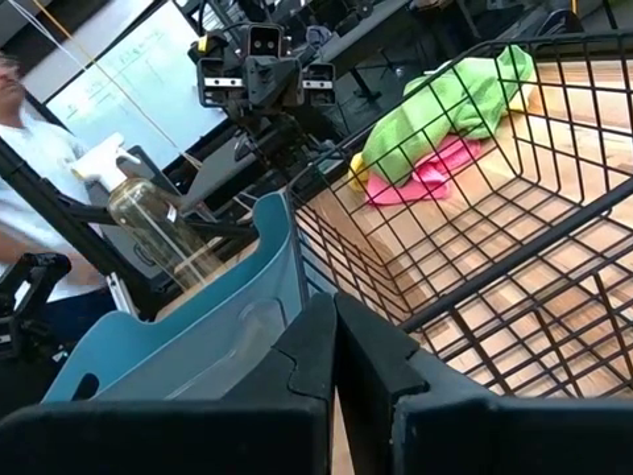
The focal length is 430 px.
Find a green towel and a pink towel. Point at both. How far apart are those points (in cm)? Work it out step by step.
Green towel: at (398, 144), depth: about 49.8 cm
Pink towel: at (427, 186), depth: about 49.7 cm
Gap in the image plane: about 6.0 cm
Depth gap = 49.8 - 49.7 = 0.1 cm
Total distance = sqrt(gap in the image plane^2 + depth gap^2) = sqrt(6.0^2 + 0.1^2) = 6.0 cm
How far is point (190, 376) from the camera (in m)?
0.304
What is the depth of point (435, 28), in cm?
244.0
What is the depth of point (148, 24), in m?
3.110
